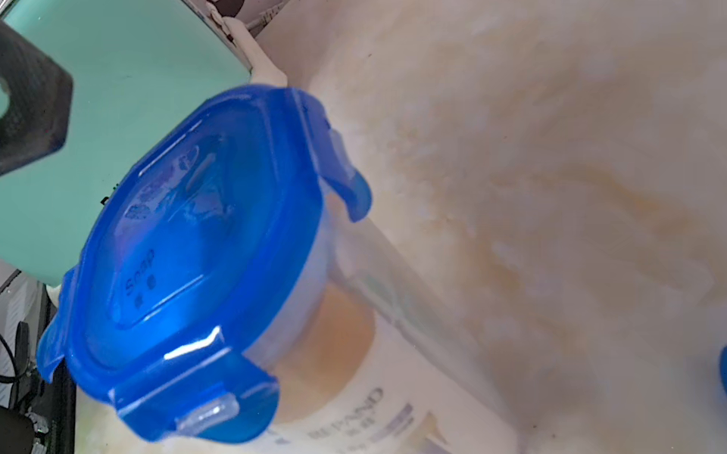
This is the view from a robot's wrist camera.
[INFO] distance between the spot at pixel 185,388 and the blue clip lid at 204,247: 1.1 inches
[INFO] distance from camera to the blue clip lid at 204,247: 4.3 inches
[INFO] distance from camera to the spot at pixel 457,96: 12.2 inches
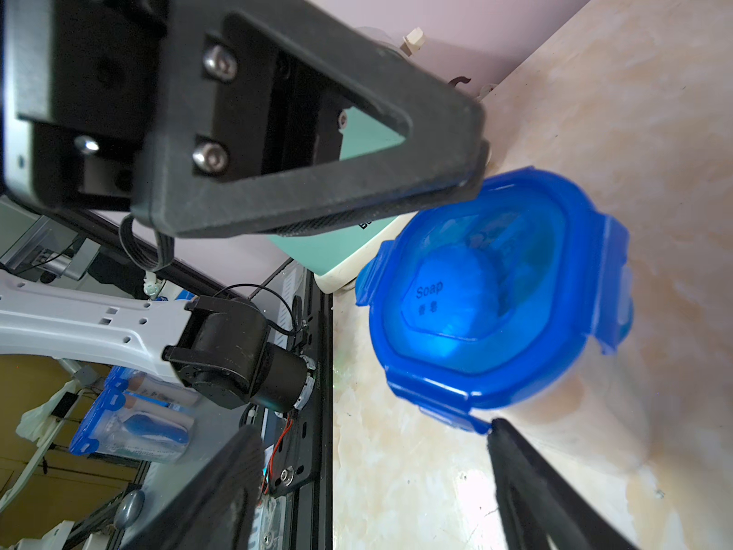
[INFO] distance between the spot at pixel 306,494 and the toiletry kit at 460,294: 11.4 inches
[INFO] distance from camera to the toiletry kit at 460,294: 4.1 inches
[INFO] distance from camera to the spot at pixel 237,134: 3.3 inches
